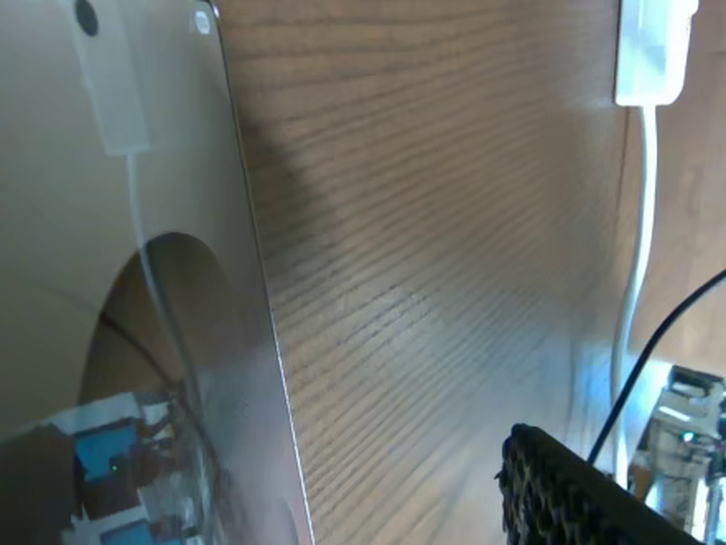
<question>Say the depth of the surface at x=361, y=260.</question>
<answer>About 13.8 centimetres.</answer>
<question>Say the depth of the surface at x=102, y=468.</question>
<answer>About 7.3 centimetres.</answer>
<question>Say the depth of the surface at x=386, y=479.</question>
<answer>About 16.7 centimetres.</answer>
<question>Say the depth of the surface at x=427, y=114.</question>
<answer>About 15.2 centimetres.</answer>
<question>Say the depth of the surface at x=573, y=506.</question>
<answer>About 7.2 centimetres.</answer>
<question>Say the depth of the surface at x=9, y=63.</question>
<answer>About 6.8 centimetres.</answer>
